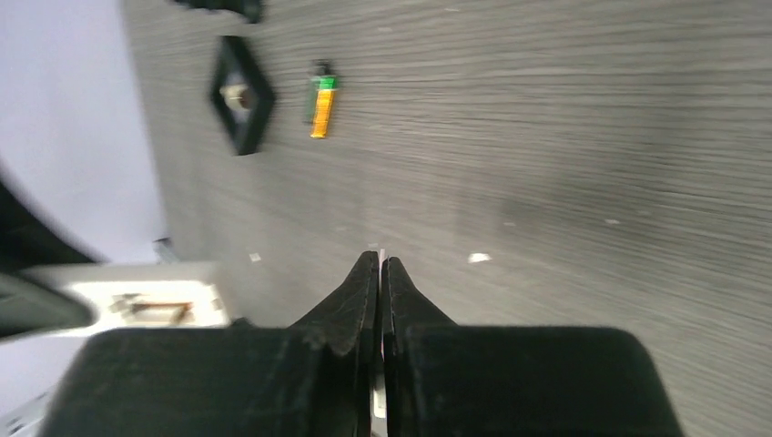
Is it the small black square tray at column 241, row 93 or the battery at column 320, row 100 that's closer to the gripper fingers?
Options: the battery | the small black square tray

the battery

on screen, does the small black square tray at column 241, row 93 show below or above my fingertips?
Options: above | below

above

